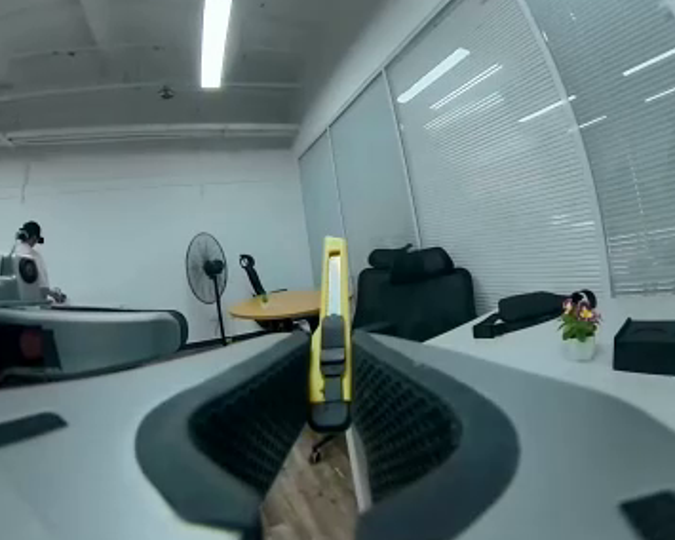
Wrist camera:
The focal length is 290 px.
knife visible:
true
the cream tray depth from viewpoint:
can't see any cream tray
closest between point <132, 145> and point <327, 383>:
point <327, 383>
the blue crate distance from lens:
no blue crate visible
farther target (point <75, 86>, point <405, 246>):
point <75, 86>
